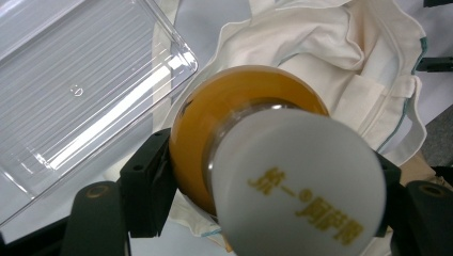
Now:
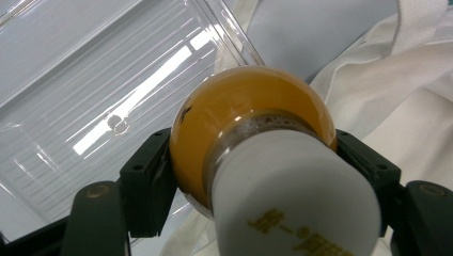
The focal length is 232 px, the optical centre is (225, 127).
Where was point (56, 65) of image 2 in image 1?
[23, 43]
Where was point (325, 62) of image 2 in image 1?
hidden
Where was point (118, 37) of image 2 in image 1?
[74, 22]
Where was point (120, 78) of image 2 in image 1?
[77, 53]
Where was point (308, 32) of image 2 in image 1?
[222, 16]
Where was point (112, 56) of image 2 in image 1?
[70, 36]
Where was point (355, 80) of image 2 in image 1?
[244, 40]
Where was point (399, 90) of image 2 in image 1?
[271, 43]
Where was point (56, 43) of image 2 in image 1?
[23, 26]
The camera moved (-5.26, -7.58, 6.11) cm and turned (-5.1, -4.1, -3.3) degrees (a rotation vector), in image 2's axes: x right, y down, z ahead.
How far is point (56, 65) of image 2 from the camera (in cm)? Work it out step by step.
Same point in image 1: (23, 43)
Lens distortion: small
Without the rotation = (23, 43) rotated by (5.1, 4.1, 3.3) degrees = (49, 13)
Parallax in y = 13 - 65 = -52 px
Pixels from centre = 13 - 127 = -114 px
Depth = (focal length * move down - pixels from centre * move ahead) / parallax = (232 * (-7.58) - (-114) * 6.11) / (-52) = (-1758.56 - (-696.54)) / (-52) = -1062.02 / (-52) = 20.4 cm
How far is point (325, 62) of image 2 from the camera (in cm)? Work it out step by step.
Same point in image 1: hidden, so can't triangulate
Depth: about 22.4 cm
